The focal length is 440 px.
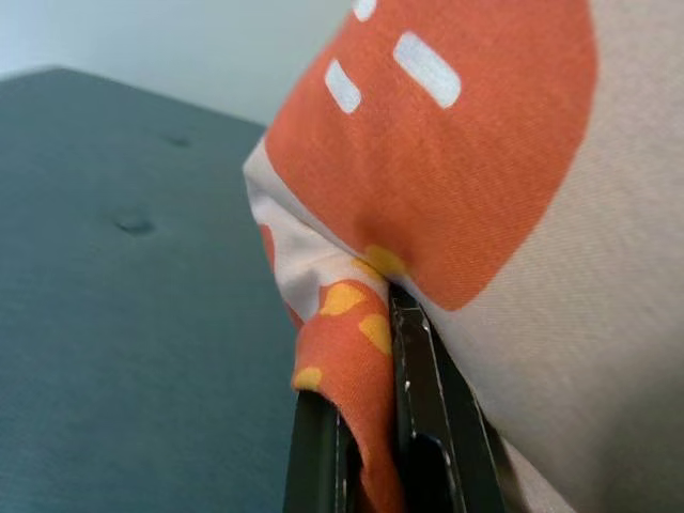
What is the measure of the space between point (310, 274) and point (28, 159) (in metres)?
0.37

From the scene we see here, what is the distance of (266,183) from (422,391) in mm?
69

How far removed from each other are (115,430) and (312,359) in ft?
0.50

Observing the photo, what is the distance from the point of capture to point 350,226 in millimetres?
91

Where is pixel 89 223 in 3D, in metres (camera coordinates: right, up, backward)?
(-0.182, 0.023, -0.307)

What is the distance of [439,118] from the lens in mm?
67

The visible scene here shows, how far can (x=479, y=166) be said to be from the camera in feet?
0.21

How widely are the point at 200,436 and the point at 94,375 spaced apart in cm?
5.7

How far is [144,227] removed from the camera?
331 mm

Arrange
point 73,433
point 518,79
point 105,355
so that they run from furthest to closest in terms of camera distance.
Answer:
point 105,355, point 73,433, point 518,79

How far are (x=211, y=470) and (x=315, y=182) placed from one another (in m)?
0.14

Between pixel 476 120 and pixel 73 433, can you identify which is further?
pixel 73 433

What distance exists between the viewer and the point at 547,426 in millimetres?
63

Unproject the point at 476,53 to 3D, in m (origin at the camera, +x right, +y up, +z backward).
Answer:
(0.019, 0.029, -0.064)

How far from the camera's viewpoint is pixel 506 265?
0.06 meters

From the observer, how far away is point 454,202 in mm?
68

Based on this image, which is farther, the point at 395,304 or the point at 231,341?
the point at 231,341

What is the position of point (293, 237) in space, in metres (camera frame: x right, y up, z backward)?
(-0.013, 0.005, -0.106)

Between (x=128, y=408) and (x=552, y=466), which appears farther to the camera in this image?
(x=128, y=408)

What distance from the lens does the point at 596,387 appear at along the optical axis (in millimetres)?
59

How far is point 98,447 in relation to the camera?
0.17 meters

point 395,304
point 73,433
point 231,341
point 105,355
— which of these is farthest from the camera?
point 231,341
